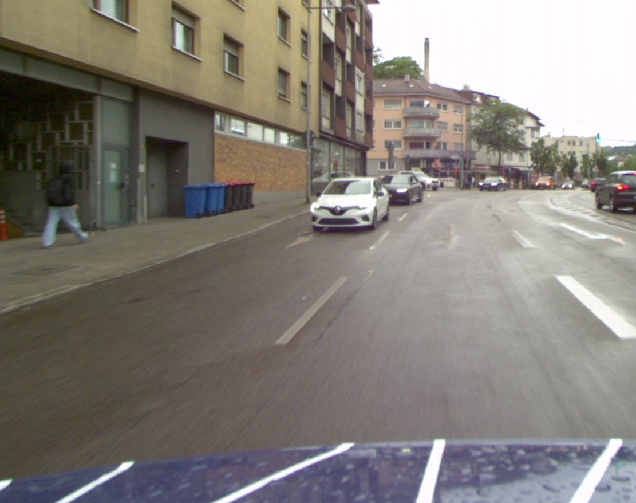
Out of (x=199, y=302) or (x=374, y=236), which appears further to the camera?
(x=374, y=236)

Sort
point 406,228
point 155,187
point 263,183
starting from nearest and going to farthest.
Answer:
point 406,228 → point 155,187 → point 263,183

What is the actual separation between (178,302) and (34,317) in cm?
165

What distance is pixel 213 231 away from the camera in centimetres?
1568

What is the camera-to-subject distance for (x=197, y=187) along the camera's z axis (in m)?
18.8

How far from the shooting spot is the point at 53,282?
9.54m

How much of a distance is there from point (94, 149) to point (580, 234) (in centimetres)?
1263

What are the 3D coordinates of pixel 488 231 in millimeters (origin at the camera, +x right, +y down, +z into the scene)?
(4813, -538, 14020)

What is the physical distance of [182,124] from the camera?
1774cm

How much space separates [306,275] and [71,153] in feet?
28.1

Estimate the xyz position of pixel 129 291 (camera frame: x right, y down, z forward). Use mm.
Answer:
(-2688, 526, 9004)

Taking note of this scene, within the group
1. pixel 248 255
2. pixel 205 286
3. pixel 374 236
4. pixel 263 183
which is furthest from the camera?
pixel 263 183

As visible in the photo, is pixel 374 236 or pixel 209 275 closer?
pixel 209 275

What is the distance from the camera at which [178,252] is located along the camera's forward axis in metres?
12.3

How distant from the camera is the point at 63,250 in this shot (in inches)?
498

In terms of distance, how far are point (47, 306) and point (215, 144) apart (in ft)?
41.0

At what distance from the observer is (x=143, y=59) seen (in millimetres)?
14818

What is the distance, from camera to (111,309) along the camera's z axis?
7765mm

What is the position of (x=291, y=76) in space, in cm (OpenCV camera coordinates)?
(-112, -852, 2544)

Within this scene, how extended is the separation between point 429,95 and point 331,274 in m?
62.9

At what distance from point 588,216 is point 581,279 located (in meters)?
12.0

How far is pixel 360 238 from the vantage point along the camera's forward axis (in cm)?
1372

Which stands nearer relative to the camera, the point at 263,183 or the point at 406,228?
the point at 406,228
